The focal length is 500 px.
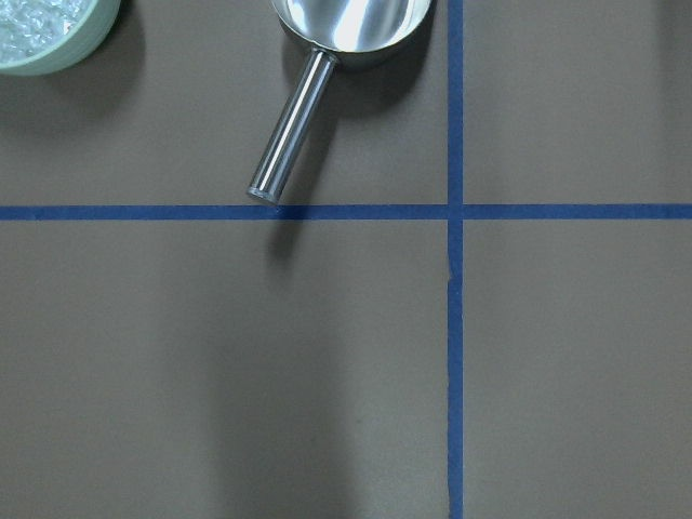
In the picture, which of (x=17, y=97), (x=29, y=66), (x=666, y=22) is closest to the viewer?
(x=29, y=66)

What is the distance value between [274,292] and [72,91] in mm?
197

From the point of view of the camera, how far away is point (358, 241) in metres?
0.330

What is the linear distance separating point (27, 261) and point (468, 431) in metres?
0.318

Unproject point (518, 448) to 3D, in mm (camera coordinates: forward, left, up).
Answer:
(321, -110, -122)

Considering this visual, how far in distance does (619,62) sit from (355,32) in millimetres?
172

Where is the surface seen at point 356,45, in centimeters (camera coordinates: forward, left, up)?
(30.5, -0.5, 12.9)

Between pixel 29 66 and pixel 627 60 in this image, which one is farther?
pixel 627 60

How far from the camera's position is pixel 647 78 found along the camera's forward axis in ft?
1.056

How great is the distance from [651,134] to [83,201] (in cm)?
37.8

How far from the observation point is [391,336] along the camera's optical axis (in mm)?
327

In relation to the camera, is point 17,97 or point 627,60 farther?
point 17,97

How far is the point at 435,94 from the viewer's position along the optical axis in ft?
1.080

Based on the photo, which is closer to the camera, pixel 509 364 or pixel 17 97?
pixel 509 364

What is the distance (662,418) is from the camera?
12.46 inches

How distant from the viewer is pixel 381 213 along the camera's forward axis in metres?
0.330

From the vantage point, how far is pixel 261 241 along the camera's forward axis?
334 millimetres

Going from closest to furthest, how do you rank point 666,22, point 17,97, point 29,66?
point 29,66 < point 666,22 < point 17,97

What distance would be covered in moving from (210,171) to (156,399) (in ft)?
0.516

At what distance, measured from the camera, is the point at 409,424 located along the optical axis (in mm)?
325

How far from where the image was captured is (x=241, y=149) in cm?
33.6

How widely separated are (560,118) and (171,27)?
0.267 meters

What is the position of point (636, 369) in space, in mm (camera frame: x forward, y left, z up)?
(318, -184, -71)
